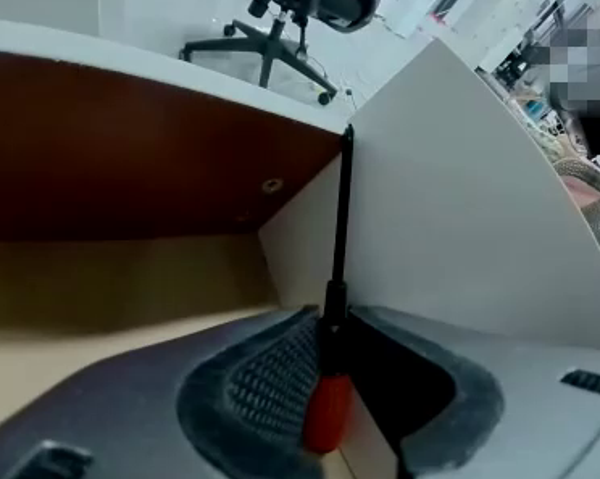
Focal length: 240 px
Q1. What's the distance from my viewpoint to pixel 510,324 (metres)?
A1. 0.064 metres

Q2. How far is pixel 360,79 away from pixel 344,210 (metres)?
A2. 1.506 metres

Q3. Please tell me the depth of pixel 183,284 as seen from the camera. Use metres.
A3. 0.133 metres

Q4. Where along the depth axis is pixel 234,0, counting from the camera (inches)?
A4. 44.7 inches

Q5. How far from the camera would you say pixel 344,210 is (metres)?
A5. 0.110 metres

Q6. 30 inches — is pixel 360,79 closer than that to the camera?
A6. No

